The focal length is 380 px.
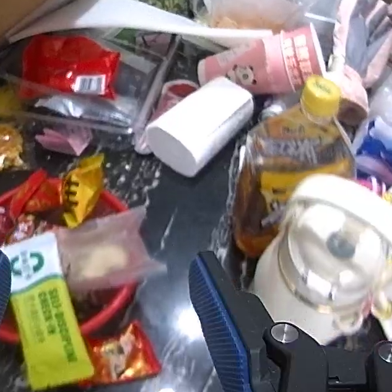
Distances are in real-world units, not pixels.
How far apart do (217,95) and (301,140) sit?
0.682 ft

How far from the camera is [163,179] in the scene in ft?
1.530

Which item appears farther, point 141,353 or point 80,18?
point 80,18

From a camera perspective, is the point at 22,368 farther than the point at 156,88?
No

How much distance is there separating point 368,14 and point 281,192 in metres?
0.416

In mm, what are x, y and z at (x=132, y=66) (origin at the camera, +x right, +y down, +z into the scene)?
(-81, -174, 486)

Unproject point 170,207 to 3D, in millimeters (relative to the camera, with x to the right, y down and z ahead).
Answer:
(-29, 13, 442)

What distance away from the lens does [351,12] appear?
497 millimetres

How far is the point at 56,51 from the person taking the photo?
0.475 meters

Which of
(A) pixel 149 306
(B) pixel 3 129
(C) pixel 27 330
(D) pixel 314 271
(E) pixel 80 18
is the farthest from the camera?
(B) pixel 3 129

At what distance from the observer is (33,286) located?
286 mm

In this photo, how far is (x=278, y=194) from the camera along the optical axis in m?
0.309

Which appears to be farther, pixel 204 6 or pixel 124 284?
pixel 204 6

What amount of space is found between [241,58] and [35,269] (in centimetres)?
37.3

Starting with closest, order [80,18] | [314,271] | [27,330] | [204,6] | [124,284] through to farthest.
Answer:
1. [314,271]
2. [27,330]
3. [124,284]
4. [80,18]
5. [204,6]

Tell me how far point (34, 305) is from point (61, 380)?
0.065 metres

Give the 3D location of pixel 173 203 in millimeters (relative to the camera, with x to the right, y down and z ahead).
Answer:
(-26, 9, 446)

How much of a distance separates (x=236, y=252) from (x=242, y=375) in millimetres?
337

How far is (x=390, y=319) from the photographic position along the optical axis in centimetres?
35.0

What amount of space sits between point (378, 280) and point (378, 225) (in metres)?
0.057

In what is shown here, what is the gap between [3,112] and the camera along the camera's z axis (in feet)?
1.576

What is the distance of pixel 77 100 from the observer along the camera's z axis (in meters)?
0.473

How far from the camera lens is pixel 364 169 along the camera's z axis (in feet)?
1.489
